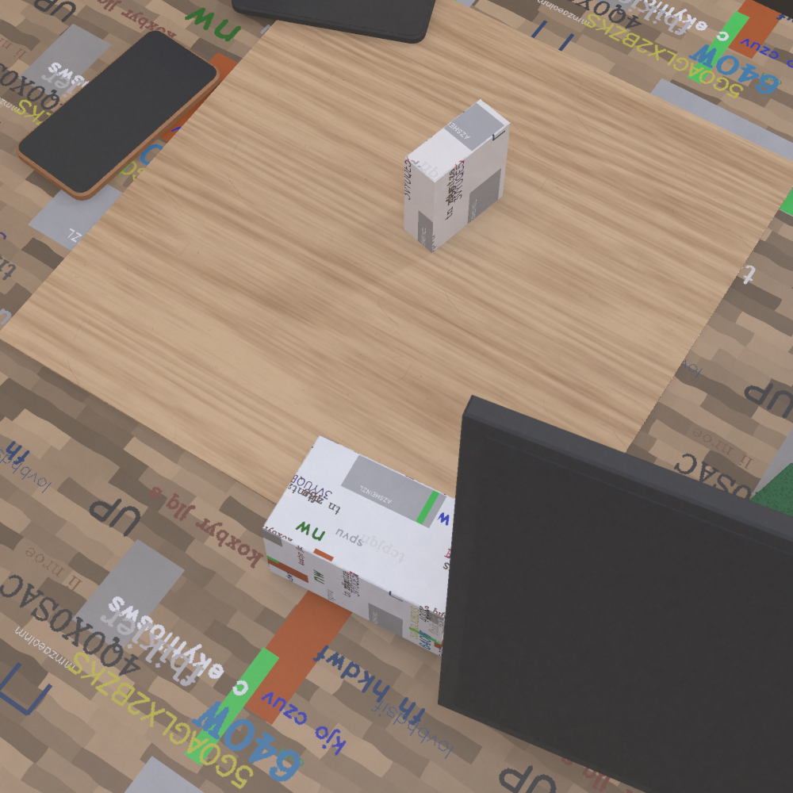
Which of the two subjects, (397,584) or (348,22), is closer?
(397,584)

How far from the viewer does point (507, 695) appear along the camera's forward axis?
0.687 metres

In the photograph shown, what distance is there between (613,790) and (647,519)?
42.7 centimetres

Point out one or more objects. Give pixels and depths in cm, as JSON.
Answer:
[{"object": "box", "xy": [455, 175], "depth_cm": 97.7}]

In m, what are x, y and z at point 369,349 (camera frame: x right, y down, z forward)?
(-0.018, -0.031, 0.996)

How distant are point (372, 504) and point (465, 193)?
249 millimetres

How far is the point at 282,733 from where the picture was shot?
0.875 meters

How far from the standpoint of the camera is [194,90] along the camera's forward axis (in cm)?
109.3

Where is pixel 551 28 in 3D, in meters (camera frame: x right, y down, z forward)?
(0.117, -0.278, 1.132)

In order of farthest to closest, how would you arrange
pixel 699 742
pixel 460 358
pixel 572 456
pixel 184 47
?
pixel 184 47
pixel 460 358
pixel 699 742
pixel 572 456

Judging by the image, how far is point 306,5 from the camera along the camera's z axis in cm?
112.9

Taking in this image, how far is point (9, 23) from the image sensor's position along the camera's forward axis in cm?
113.4

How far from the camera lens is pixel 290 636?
2.965 feet

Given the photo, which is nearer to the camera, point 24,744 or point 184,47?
point 24,744

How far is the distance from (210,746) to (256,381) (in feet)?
0.796

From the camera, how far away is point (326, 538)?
86.0cm

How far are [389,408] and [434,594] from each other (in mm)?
169

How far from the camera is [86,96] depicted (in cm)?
109.0
